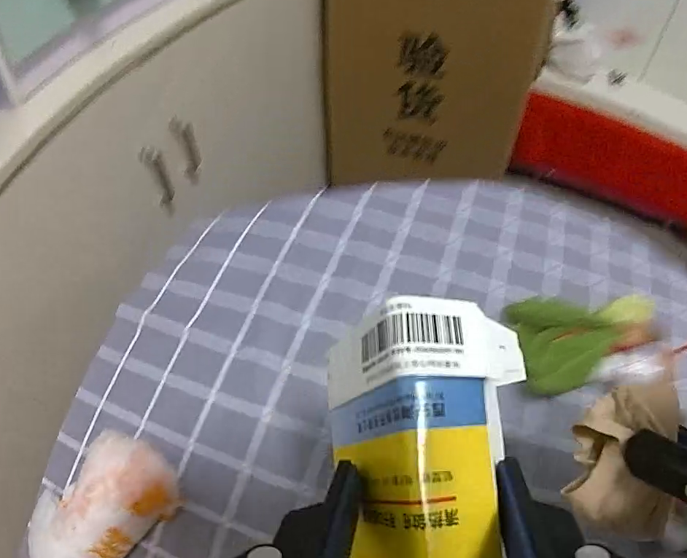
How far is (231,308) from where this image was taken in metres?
0.30

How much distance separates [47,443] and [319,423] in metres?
0.46

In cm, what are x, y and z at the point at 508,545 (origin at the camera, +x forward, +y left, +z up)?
(8.1, -3.5, -5.8)

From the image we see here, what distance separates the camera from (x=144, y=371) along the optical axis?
0.28 m

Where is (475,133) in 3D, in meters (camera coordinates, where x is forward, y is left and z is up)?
(0.966, -0.288, 0.344)

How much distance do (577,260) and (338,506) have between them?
0.30 meters

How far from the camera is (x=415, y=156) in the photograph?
107.3cm

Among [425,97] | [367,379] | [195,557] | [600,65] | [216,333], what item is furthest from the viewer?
[600,65]

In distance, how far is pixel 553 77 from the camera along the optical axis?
3.764 feet

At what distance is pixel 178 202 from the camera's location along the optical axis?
67.3 cm

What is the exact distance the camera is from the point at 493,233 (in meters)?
0.33

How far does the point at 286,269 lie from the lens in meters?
0.32

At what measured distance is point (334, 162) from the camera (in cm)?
118.6

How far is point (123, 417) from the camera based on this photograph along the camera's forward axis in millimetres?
259

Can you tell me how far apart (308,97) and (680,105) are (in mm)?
1226

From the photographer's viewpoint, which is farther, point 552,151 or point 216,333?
point 552,151

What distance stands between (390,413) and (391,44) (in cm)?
92.7

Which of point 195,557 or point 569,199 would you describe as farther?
point 569,199

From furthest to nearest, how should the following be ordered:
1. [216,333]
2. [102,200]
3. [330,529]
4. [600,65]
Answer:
[600,65] → [102,200] → [216,333] → [330,529]

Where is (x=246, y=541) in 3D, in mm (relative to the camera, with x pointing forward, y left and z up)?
(211, 59, -138)

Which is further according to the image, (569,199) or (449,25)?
(569,199)

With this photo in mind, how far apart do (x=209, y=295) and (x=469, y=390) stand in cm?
24.5

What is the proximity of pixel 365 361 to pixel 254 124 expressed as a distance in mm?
789
